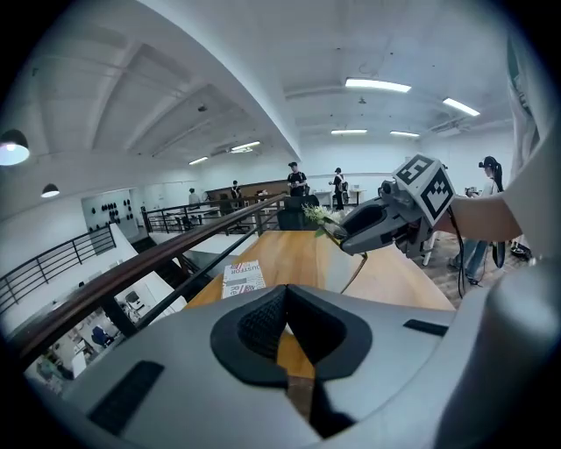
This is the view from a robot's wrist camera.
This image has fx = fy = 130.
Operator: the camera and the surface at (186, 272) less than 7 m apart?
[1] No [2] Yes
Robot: 2
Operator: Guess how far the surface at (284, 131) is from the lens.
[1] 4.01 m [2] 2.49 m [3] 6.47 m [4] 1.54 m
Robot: 2
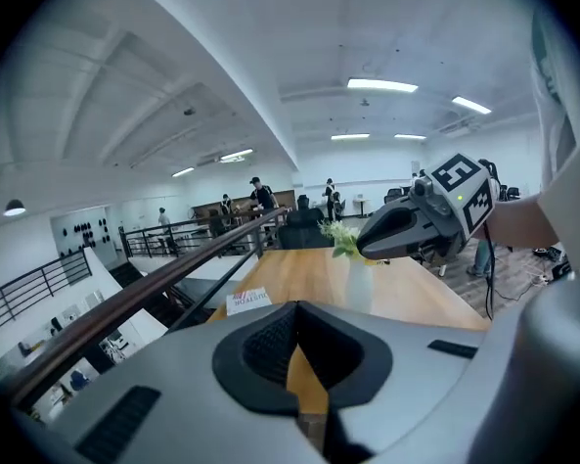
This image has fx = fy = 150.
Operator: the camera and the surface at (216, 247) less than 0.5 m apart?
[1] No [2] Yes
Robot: 1
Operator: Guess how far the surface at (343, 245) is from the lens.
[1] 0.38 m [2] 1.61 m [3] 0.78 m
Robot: 1
